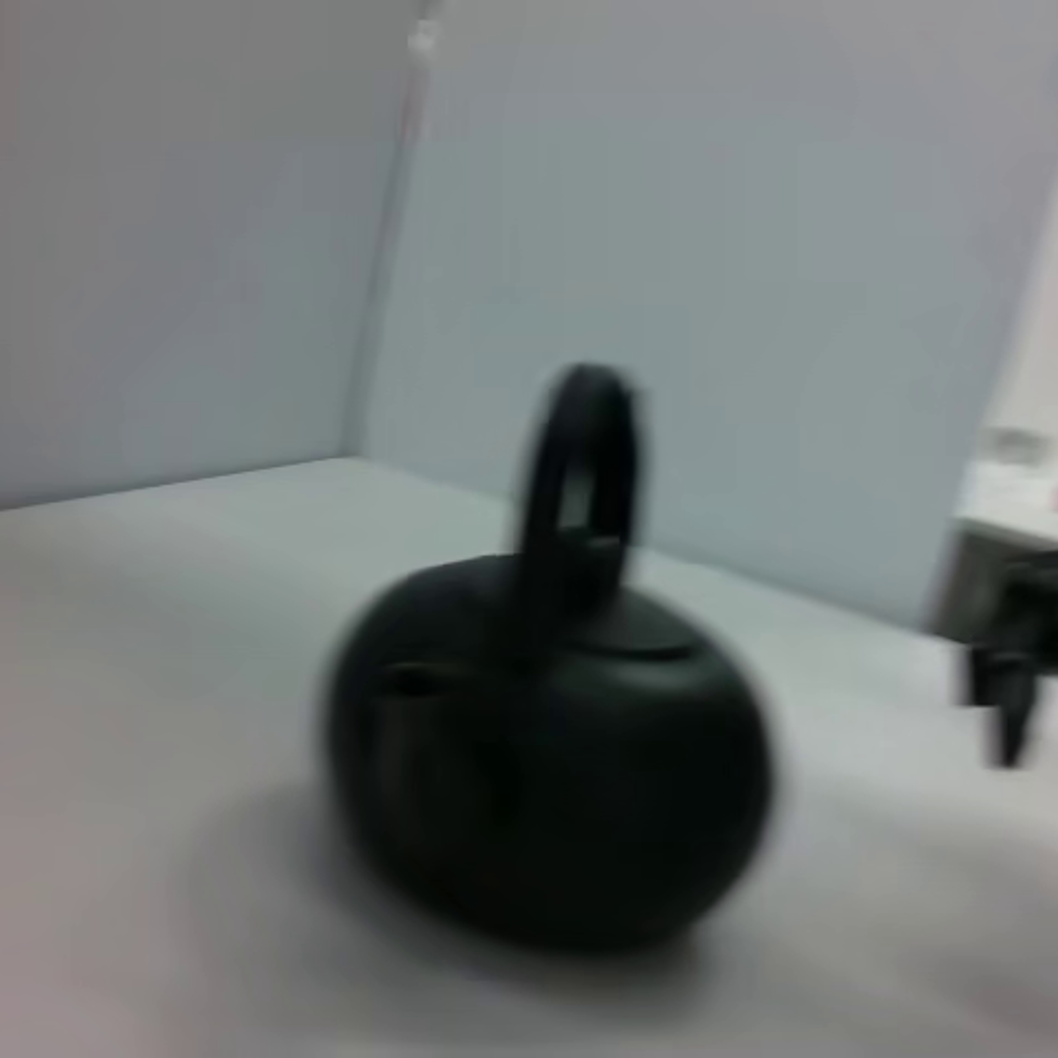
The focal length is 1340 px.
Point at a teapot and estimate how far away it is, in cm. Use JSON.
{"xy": [549, 748], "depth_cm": 33.2}
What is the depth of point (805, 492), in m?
0.840
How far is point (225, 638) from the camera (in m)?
0.535
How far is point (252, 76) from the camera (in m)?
0.698
